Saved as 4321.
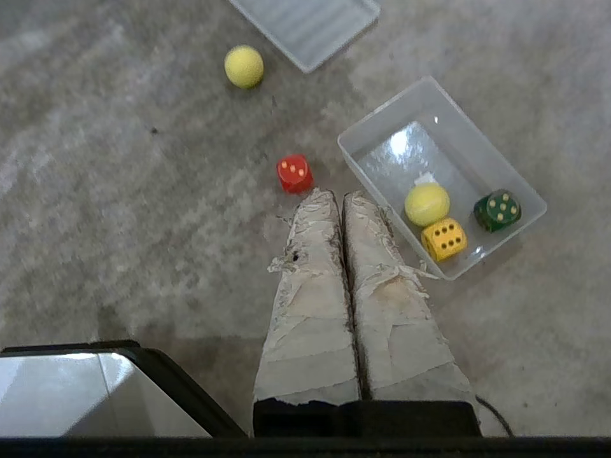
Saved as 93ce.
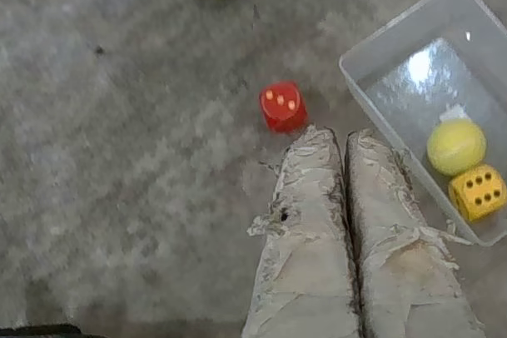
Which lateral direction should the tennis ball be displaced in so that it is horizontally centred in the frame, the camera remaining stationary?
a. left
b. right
a.
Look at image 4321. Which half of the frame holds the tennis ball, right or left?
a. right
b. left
a.
